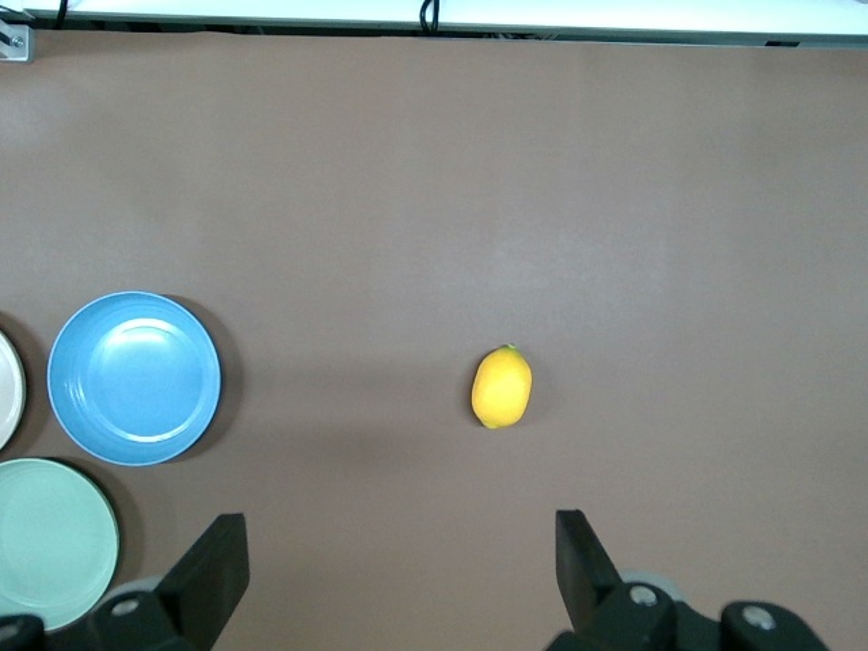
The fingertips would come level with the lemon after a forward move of 37.5 centimetres.
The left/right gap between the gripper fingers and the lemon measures 8.1 centimetres to the right.
